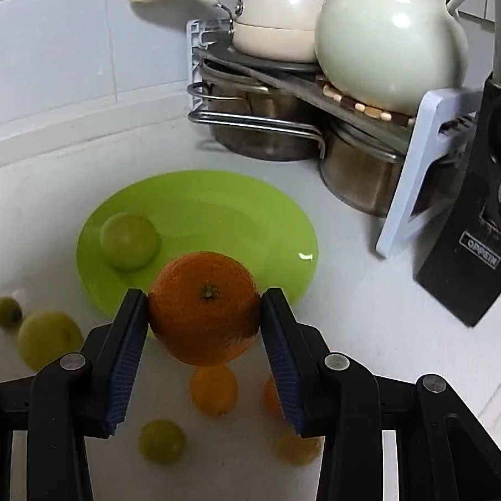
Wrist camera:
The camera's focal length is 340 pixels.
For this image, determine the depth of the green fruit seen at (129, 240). ~277 mm
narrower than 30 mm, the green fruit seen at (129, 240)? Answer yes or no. no
